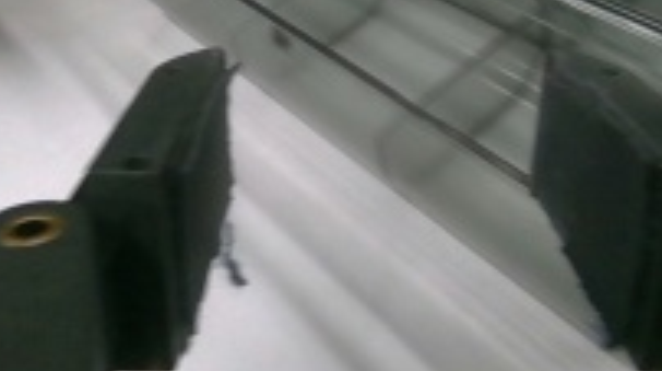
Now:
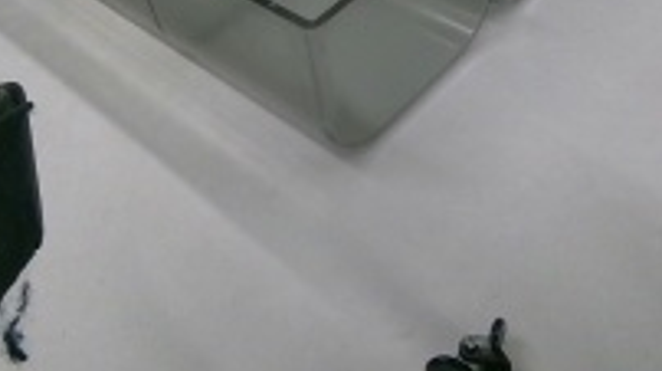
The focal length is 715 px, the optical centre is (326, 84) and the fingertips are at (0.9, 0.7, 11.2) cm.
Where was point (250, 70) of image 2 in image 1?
[484, 227]
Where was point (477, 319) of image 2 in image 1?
out of view
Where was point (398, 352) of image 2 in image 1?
out of view
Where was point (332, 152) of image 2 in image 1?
[593, 341]
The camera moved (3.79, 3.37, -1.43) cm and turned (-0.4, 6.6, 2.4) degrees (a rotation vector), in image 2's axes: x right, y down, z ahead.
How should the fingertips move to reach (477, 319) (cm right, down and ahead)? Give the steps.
Match in image 1: out of view, so can't triangulate
Estimated depth ≈ 13.3 cm
Right of the camera = (x - centre x) · depth / focal length = (477 - 326) · 13.3 / 715 = 2.8 cm
Down from the camera = (y - centre y) · depth / focal length = (319 - 84) · 13.3 / 715 = 4.4 cm
Offset = (right, down, depth) - fingertips = (2.8, 4.4, 13.3) - (0.9, 0.7, 11.2) = (1.9, 3.7, 2.1) cm
Between the fingers? no
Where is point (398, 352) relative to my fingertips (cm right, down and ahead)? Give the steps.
Match in image 1: out of view, so can't triangulate
Estimated depth ≈ 13.0 cm
Right of the camera = (x - centre x) · depth / focal length = (398 - 326) · 13.0 / 715 = 1.3 cm
Down from the camera = (y - centre y) · depth / focal length = (352 - 84) · 13.0 / 715 = 4.9 cm
Offset = (right, down, depth) - fingertips = (1.3, 4.9, 13.0) - (0.9, 0.7, 11.2) = (0.4, 4.2, 1.8) cm
Between the fingers? no
